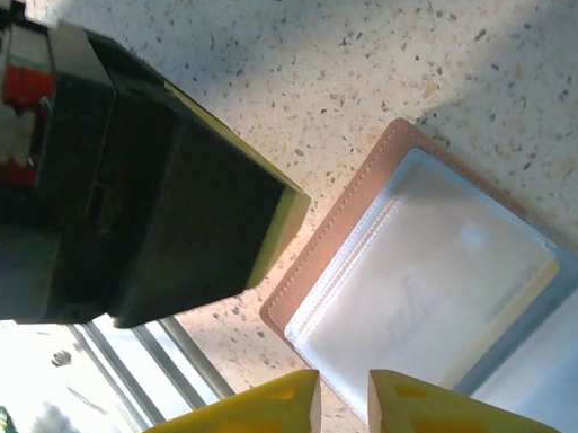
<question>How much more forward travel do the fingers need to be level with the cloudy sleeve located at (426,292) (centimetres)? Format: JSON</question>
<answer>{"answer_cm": 6.3}</answer>
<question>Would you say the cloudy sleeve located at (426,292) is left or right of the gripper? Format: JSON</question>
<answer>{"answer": "right"}</answer>
